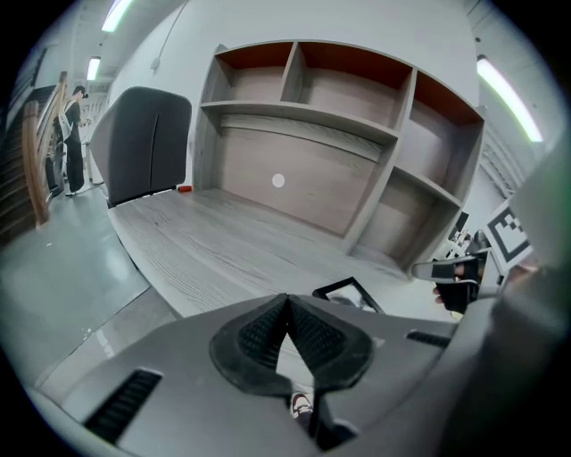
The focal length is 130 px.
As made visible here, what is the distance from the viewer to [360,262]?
1.158 ft

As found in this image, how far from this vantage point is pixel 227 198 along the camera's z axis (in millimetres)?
515

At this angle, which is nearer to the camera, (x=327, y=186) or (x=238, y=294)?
(x=238, y=294)

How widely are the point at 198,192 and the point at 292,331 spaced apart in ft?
1.96

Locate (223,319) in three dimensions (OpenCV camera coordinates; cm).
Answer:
(-3.4, 5.1, 6.2)

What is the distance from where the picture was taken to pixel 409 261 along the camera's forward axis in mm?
367

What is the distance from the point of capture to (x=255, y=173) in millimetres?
508

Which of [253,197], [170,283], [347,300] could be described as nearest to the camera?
[170,283]

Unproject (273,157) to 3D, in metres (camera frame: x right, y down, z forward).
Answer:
(-0.044, -0.259, 0.460)

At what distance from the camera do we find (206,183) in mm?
536

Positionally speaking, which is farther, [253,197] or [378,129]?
[253,197]

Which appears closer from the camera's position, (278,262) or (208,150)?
(278,262)

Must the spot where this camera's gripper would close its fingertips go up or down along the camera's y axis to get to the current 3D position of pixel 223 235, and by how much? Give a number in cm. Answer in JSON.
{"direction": "up", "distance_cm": 3.6}

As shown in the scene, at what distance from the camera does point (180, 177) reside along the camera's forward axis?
54.4 cm

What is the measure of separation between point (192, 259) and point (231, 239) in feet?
0.34

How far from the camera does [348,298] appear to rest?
0.22m

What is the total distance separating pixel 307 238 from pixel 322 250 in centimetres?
5.9

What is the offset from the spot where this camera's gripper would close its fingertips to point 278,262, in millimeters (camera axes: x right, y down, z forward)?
(-22, 20, 171)

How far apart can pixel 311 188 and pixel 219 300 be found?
1.388ft

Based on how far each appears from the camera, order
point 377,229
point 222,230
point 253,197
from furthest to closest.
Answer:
point 253,197
point 377,229
point 222,230

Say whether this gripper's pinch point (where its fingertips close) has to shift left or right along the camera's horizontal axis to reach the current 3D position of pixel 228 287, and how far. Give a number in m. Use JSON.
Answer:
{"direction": "left", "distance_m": 0.099}

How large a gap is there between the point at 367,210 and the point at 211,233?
393 mm

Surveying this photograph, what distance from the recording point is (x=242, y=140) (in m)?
0.47

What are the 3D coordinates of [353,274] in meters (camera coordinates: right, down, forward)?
(0.168, 0.114, 0.302)

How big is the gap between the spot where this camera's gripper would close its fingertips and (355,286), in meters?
0.21

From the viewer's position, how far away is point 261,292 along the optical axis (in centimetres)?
20.9

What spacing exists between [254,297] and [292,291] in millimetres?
67
